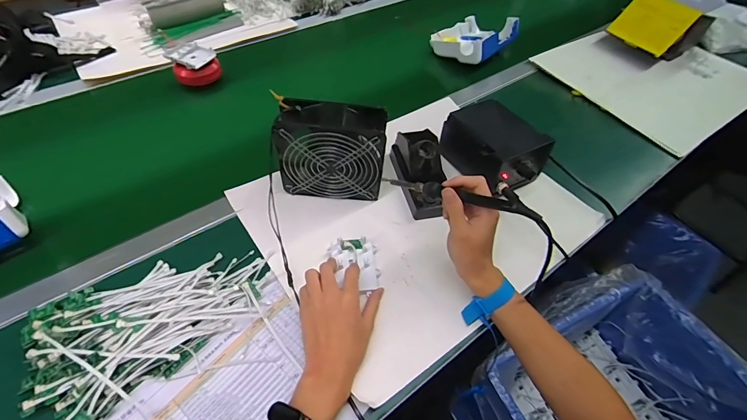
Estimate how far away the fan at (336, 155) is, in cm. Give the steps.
Edge pixels: (272, 142), (386, 142)
Physical size across the line of sight ≈ 17.0 cm
Size in the image = 386 − 272 = 114 px
Focal length ≈ 370 px
Distance from the camera = focal length × physical size / size in the image = 370 × 17.0 / 114 = 55.2 cm
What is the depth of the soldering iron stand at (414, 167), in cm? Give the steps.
Edge pixels: (410, 132), (429, 218)
Physical size across the line of sight ≈ 14.6 cm
Size in the image = √((429 − 410)² + (218 − 132)²) = 88 px
Distance from the camera = focal length × physical size / size in the image = 370 × 14.6 / 88 = 61.4 cm
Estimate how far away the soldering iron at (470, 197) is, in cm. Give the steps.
Edge pixels: (382, 178), (537, 213)
Physical size across the line of sight ≈ 19.6 cm
Size in the image = √((537 − 382)² + (213 − 178)²) = 159 px
Distance from the camera = focal length × physical size / size in the image = 370 × 19.6 / 159 = 45.6 cm
